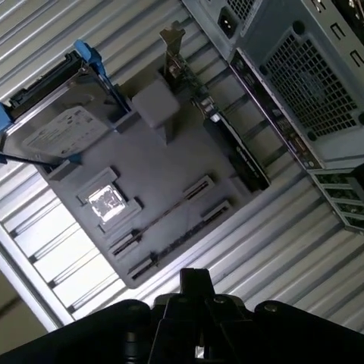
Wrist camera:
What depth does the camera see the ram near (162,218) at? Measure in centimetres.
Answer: Maybe 36.1 centimetres.
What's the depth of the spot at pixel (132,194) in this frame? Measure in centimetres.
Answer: The depth is 36.0 centimetres.
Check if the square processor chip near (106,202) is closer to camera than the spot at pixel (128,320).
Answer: No
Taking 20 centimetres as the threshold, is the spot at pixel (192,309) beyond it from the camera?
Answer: No
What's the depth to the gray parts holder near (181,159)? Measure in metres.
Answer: Approximately 0.361 metres.
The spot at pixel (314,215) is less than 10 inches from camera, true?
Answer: No
